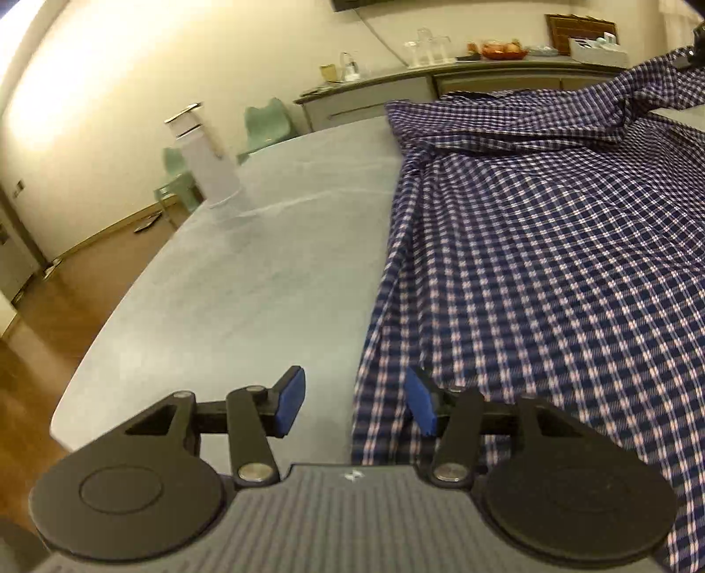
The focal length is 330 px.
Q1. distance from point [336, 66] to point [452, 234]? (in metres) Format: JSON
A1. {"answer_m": 1.727}

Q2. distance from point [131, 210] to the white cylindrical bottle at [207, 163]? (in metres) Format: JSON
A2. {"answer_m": 2.960}

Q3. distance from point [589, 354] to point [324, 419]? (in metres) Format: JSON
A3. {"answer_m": 0.146}

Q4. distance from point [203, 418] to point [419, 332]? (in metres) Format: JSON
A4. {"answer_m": 0.134}

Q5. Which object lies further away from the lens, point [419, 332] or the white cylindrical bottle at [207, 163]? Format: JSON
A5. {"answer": "white cylindrical bottle at [207, 163]"}

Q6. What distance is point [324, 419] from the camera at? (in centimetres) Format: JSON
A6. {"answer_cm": 16.6}

